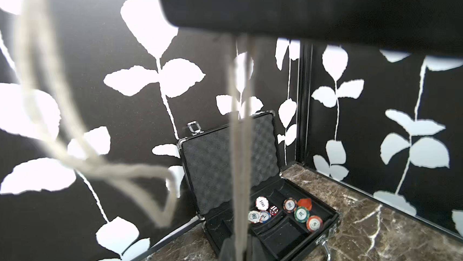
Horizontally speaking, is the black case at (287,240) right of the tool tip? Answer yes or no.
Yes
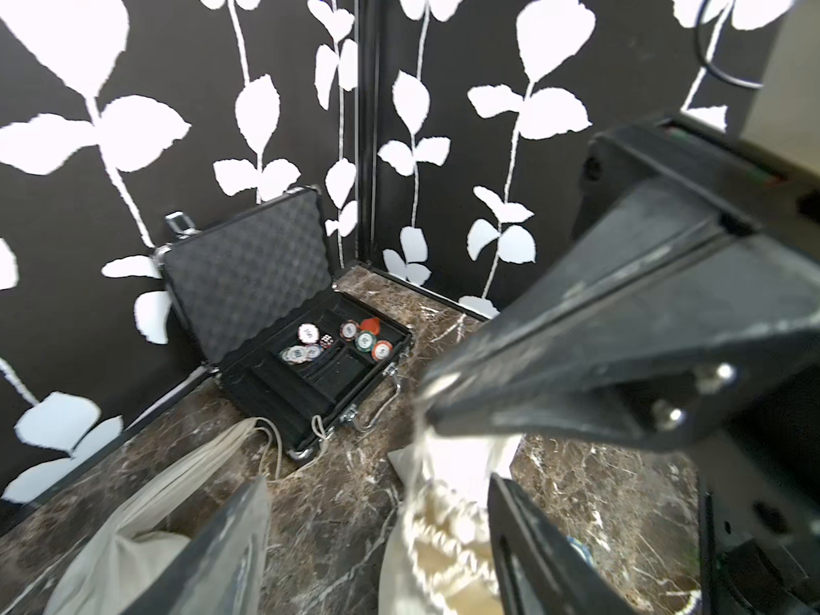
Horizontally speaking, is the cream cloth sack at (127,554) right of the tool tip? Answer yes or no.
No
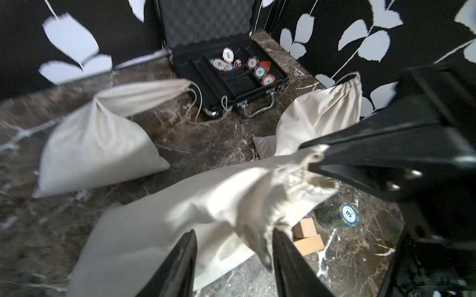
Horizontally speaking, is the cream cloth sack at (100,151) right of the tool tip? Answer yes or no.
No
